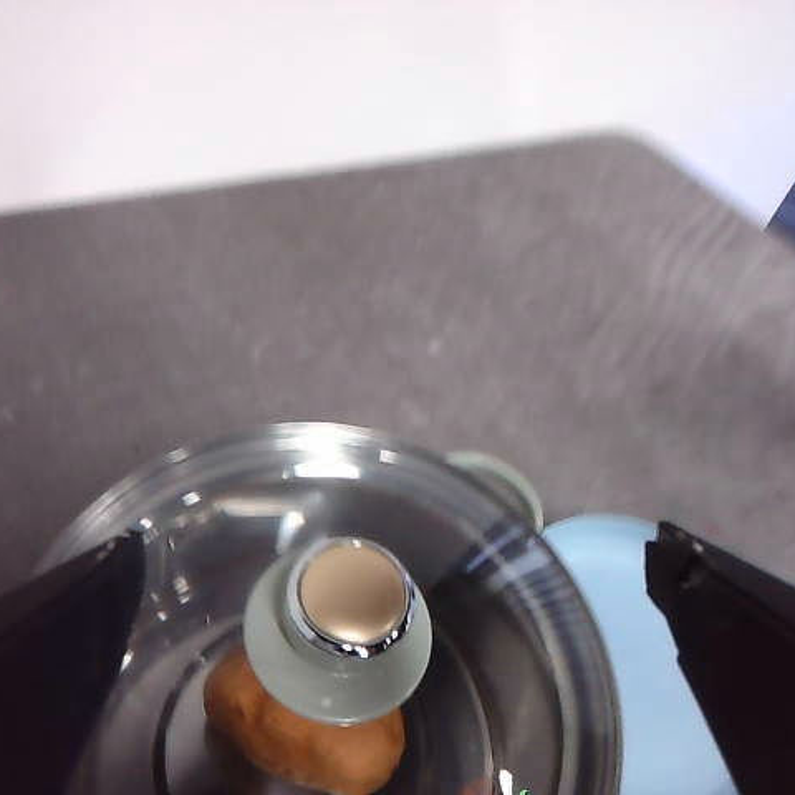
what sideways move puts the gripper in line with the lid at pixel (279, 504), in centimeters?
left: 6.0
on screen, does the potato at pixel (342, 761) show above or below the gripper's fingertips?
below
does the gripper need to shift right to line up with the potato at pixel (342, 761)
no
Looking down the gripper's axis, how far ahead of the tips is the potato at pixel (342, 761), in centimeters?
12.6
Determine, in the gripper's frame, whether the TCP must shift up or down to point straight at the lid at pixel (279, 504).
down
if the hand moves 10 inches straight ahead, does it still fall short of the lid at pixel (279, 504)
no
